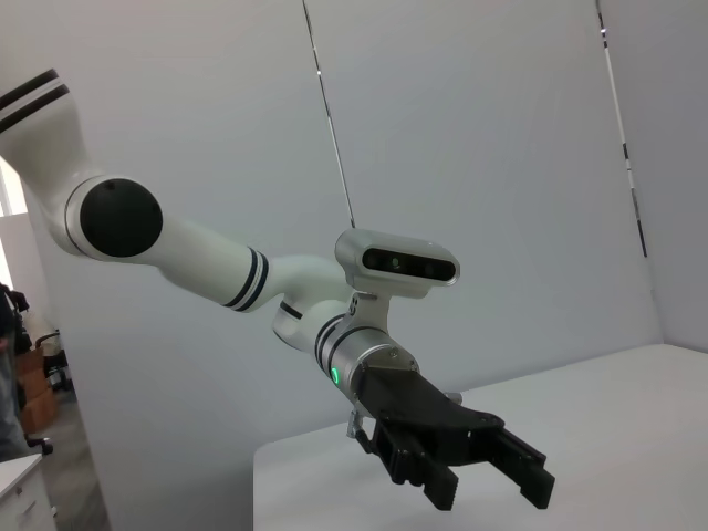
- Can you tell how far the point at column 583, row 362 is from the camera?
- approx. 97.5 cm
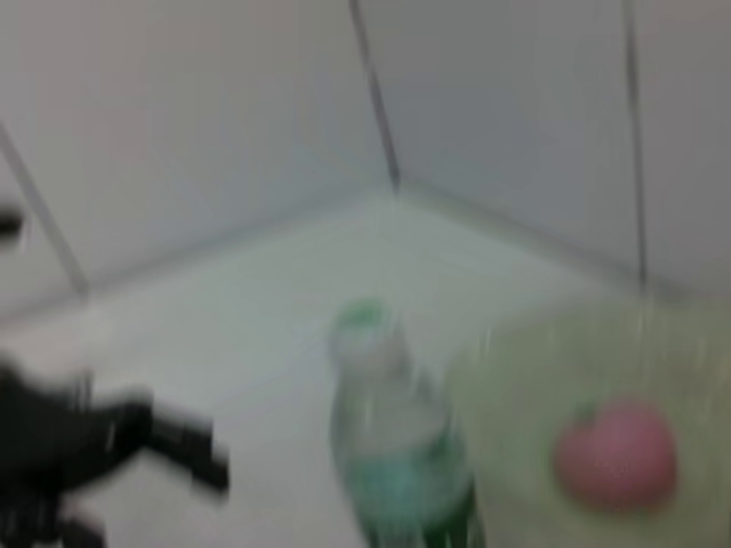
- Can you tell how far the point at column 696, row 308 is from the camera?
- approx. 42.6 cm
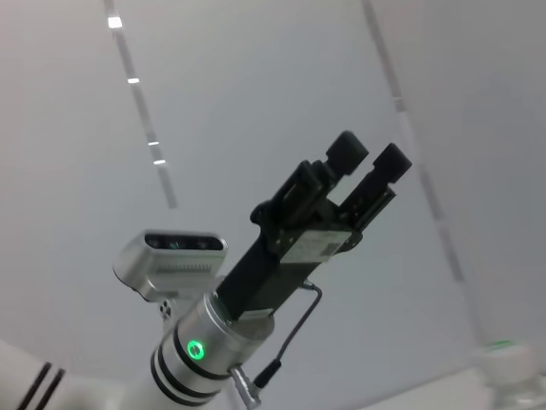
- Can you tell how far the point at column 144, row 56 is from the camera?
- approx. 87.9 cm
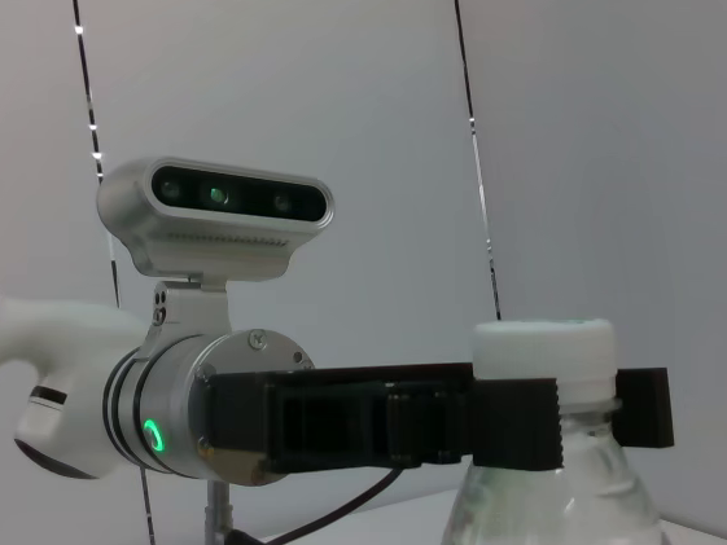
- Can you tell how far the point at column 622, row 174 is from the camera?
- approx. 68.4 cm
